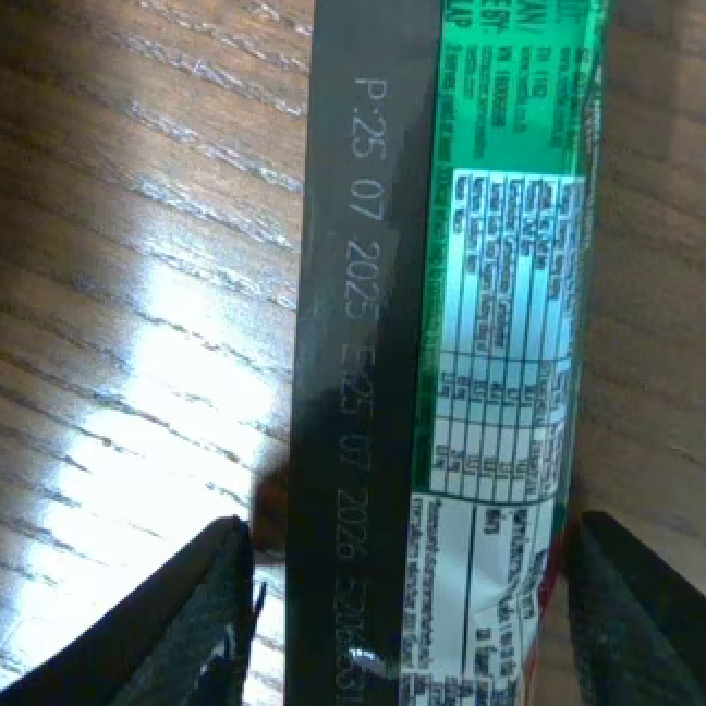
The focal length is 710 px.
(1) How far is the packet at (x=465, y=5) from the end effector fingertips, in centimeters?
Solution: That's about 7.0 cm.
